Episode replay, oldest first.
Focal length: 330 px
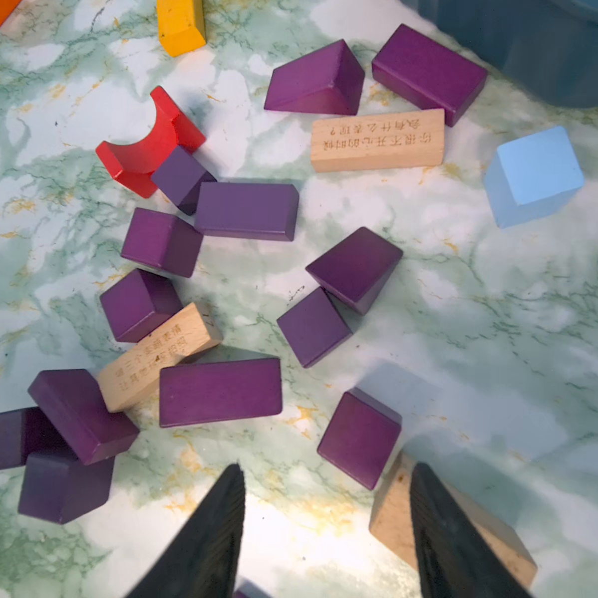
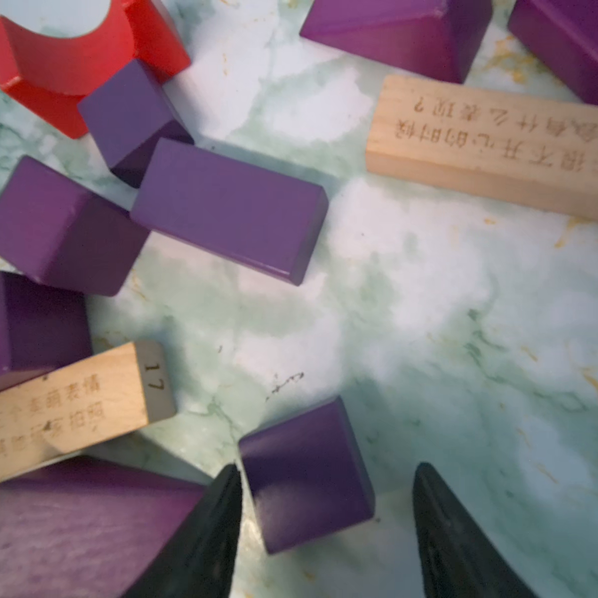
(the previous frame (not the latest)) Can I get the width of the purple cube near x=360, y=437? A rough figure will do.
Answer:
1in
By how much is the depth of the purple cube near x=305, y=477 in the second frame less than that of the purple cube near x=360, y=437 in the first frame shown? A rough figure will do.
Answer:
2in
